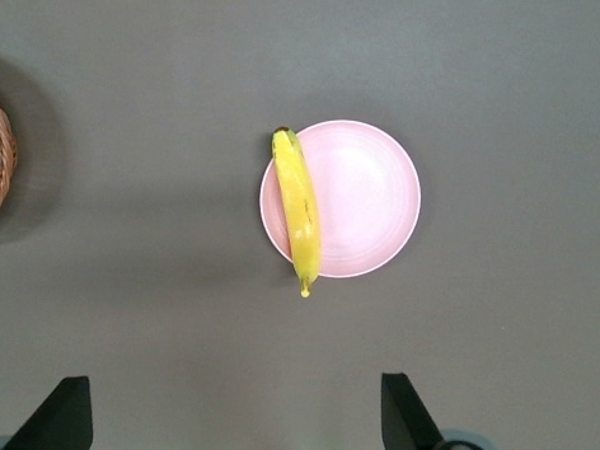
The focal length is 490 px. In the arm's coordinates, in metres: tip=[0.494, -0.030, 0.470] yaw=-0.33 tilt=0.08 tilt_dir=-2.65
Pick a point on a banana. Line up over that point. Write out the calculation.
Banana: at (298, 195)
Where the gripper would land: (275, 189)
Error right in the image: about 0.028 m
Error up in the image: about -0.001 m
Image right, in the arm's axes = (cos(yaw), sin(yaw)) = (cos(-0.33), sin(-0.33)) = (0.946, -0.324)
Image up, in the arm's axes = (-sin(yaw), cos(yaw)) = (0.324, 0.946)
Move = error right * image right + error up * image up = 0.028 * (0.946, -0.324) + (-0.001) * (0.324, 0.946) = (0.026, -0.010) m
New position = tip + move = (0.494, -0.030) + (0.026, -0.010) = (0.520, -0.040) m
Distance to move = sqrt(0.026^2 + (-0.010)^2) = 0.028 m
Lined up already (within 0.02 m)? 0.028 >= 0.02, so no
